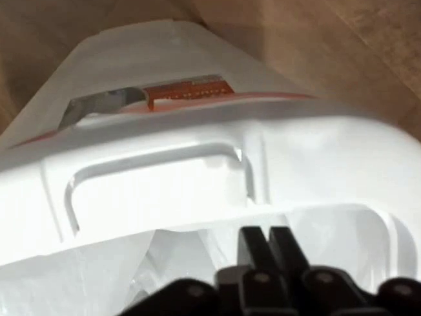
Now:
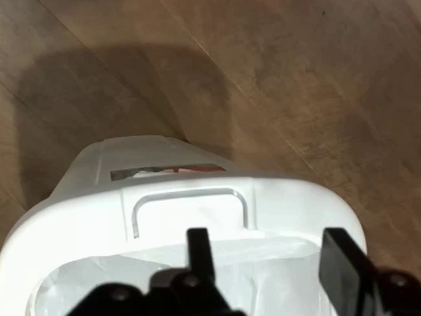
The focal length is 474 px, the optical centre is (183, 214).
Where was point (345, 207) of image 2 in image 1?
[418, 152]
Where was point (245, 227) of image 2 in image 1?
[252, 201]
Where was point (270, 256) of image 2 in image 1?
hidden
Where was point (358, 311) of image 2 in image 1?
on the gripper
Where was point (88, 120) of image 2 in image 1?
[77, 7]
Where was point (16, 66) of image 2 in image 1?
out of view
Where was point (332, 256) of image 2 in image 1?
on the gripper
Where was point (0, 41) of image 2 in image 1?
out of view
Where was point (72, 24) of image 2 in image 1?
out of view
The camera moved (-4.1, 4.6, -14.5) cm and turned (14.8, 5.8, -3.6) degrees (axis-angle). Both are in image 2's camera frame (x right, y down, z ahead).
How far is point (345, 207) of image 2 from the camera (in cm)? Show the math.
In image 1: (418, 152)
Lens distortion: small
Without the rotation = (418, 152) rotated by (-14.8, -5.8, 3.6) degrees = (361, 288)
Disparity in y = 288 - 207 = 81 px
Pixels from centre = 288 - 214 = 74 px
Depth = (focal length × move down - pixels from centre × move ahead) / disparity = (474 × 4.6 - 74 × (-14.5)) / 81 = (2180.4 - (-1073)) / 81 = 3253.4 / 81 = 40.2 cm
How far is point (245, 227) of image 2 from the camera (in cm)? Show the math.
In image 1: (252, 201)
Lens distortion: small
Without the rotation = (252, 201) rotated by (-14.8, -5.8, 3.6) degrees = (201, 328)
Disparity in y = 328 - 227 = 101 px
Pixels from centre = 328 - 214 = 114 px
Depth = (focal length × move down - pixels from centre × move ahead) / disparity = (474 × 4.6 - 114 × (-14.5)) / 101 = (2180.4 - (-1653)) / 101 = 3833.4 / 101 = 38.0 cm
